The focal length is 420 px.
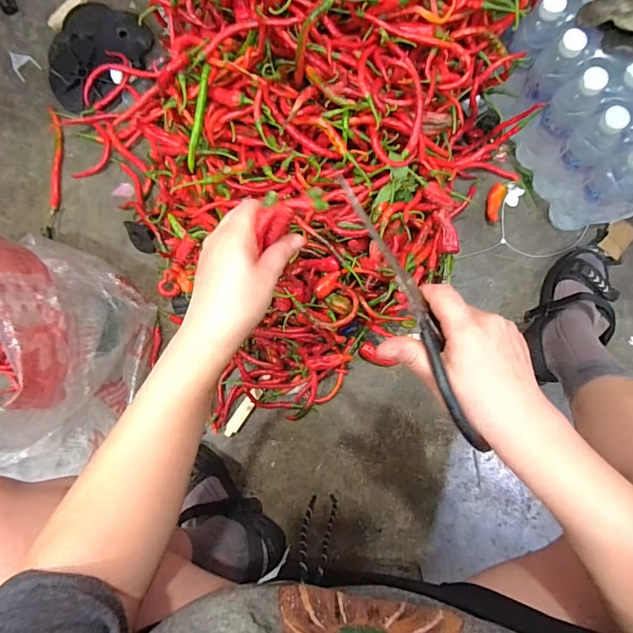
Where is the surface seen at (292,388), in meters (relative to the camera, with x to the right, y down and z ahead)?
(-0.035, 0.120, 0.719)

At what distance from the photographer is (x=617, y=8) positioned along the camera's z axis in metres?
0.483

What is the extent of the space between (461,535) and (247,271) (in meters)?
0.613

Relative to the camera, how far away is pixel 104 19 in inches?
32.07

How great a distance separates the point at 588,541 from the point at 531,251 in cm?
55.8

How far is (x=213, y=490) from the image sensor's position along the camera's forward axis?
0.660 m

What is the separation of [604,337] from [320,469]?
19.28 inches

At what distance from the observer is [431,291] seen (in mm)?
301

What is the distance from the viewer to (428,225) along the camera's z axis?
1.910ft

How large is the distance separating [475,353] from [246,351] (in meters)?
0.493

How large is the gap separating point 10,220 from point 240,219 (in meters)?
0.666

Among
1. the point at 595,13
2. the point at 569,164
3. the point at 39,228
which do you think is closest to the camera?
the point at 595,13

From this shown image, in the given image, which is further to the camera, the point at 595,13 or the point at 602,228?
the point at 602,228

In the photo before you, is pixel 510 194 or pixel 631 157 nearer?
pixel 631 157

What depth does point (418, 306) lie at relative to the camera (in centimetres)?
29.5

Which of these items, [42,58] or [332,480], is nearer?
[332,480]

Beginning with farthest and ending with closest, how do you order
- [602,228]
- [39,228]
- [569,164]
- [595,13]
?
[39,228] > [602,228] > [569,164] > [595,13]

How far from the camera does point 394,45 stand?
0.540 meters

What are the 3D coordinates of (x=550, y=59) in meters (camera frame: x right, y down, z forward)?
(0.338, -0.370, 0.564)

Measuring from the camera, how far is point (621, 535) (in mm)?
243

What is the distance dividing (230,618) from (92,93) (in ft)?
2.894

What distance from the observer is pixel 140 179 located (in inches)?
30.74

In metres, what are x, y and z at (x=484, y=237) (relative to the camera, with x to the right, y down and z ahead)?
(0.301, -0.140, 0.715)
